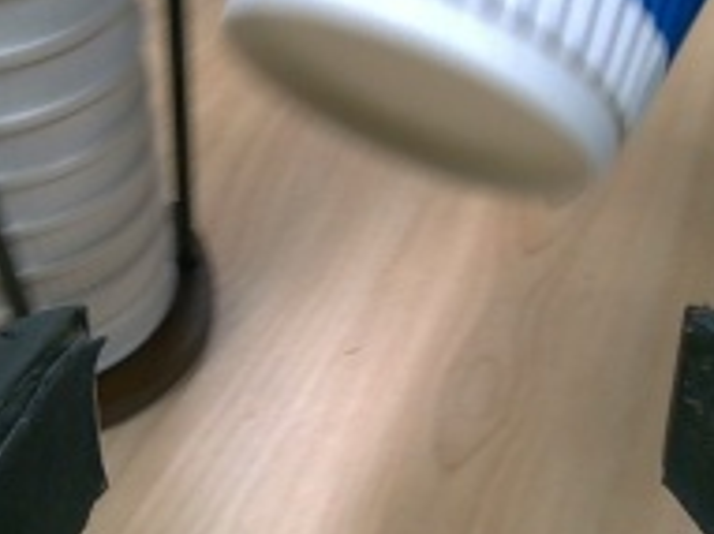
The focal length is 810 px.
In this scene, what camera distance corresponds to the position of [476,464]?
23.7cm

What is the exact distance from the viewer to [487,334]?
0.27 meters

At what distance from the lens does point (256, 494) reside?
0.22m

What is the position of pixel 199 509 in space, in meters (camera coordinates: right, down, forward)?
(-0.043, 0.067, 0.217)

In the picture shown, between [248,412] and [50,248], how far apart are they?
0.08 metres

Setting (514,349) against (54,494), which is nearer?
(54,494)

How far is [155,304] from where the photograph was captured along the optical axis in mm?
238

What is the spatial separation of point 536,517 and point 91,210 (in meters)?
0.15

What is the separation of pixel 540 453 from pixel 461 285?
0.224 ft

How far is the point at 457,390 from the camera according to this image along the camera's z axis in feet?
0.84

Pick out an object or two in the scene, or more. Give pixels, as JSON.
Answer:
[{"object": "black wire holder", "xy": [181, 143]}]

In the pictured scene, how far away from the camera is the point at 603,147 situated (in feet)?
0.32

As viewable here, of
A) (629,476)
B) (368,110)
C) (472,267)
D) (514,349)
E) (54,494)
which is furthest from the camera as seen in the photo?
(472,267)

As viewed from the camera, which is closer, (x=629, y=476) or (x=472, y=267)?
(x=629, y=476)

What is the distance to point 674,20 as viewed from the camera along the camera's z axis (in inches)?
3.80

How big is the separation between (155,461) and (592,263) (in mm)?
170

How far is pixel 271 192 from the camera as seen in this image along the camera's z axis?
311 mm

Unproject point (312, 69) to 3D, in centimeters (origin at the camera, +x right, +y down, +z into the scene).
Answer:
(-0.6, -2.5, 10.3)
